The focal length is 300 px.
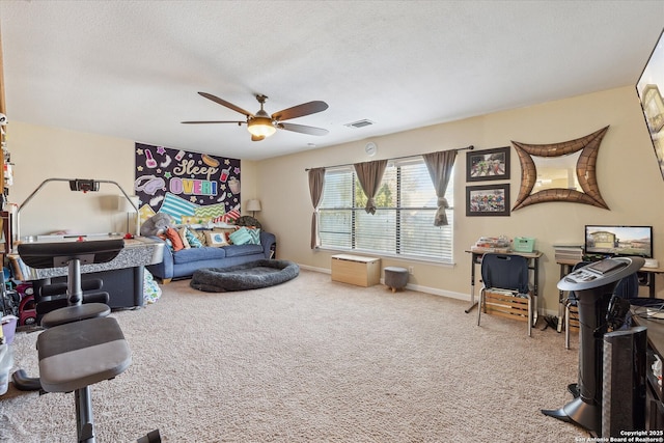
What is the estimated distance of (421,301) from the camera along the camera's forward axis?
13.5ft

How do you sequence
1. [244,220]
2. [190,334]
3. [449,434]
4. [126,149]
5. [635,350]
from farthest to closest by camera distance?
[244,220], [126,149], [190,334], [449,434], [635,350]

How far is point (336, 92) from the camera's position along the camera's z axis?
3.23 metres

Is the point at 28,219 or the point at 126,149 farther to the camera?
the point at 126,149

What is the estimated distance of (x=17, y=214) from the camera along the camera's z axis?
13.4 ft

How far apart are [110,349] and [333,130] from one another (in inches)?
162

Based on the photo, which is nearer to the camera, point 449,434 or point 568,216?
point 449,434

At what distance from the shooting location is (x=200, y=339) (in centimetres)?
291

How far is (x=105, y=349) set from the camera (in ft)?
3.99

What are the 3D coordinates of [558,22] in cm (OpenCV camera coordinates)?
(153, -134, 203)

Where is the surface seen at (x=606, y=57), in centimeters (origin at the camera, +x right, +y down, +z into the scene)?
(227, -135, 249)

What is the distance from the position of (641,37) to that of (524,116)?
4.88ft

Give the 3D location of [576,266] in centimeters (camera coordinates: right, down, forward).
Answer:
(218, 40, 270)

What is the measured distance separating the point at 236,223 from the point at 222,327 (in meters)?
4.05

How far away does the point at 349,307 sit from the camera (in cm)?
389

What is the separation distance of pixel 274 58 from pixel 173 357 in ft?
8.68

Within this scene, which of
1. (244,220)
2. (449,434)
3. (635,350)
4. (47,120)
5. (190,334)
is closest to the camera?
(635,350)

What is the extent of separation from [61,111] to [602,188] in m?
6.44

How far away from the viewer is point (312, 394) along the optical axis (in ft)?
6.70

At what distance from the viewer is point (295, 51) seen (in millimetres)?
2395

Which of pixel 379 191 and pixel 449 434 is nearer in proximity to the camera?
pixel 449 434

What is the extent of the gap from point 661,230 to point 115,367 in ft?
14.5

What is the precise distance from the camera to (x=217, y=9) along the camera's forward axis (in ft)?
6.28
